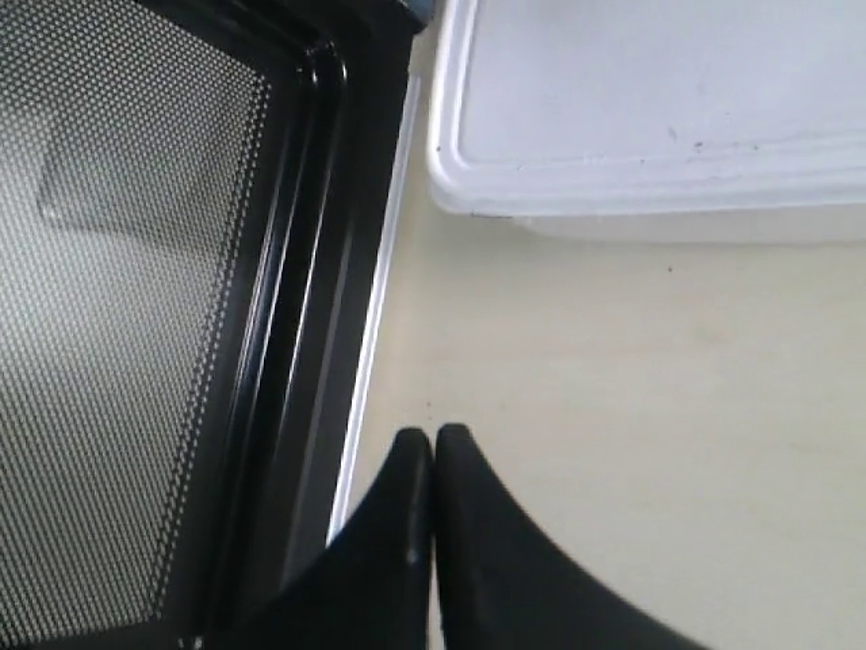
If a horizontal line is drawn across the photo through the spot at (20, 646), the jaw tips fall above it.
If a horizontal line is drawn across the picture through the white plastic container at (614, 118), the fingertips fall below it.
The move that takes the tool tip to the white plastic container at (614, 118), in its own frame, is 55 mm to the right, 53 mm up and 108 mm forward.
